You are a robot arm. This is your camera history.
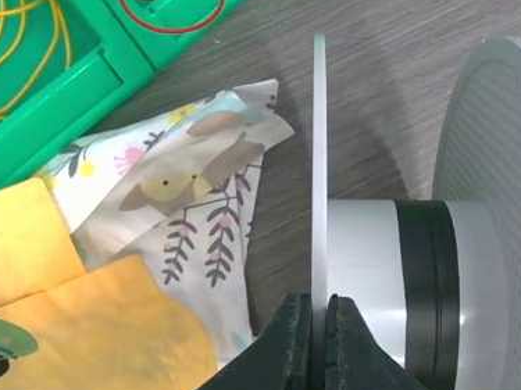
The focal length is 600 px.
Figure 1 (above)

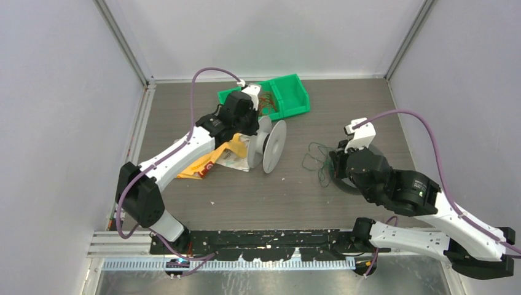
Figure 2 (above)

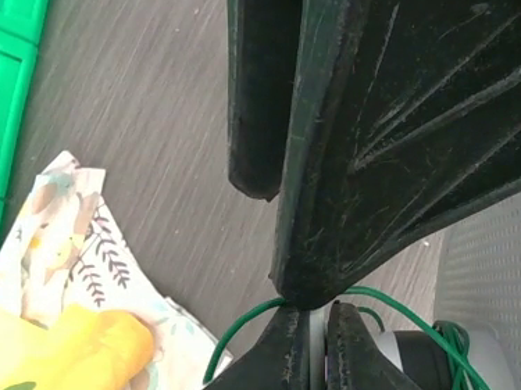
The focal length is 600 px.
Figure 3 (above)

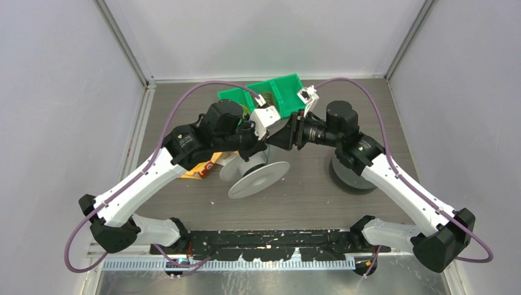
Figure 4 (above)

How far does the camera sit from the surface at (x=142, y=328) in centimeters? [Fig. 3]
42.4 centimetres
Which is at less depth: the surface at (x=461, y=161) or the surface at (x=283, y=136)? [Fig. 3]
the surface at (x=461, y=161)
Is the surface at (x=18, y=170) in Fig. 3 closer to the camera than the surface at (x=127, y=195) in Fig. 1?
nope
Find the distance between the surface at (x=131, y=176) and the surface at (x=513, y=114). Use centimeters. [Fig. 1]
19.0 centimetres
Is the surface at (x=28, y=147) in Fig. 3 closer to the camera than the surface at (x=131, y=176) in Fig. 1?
nope
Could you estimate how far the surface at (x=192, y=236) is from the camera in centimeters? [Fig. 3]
46.8 centimetres
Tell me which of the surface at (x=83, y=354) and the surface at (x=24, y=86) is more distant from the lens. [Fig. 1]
the surface at (x=24, y=86)
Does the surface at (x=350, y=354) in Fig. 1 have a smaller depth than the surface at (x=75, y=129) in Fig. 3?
yep
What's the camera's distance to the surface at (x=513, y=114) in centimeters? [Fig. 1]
17.5 centimetres
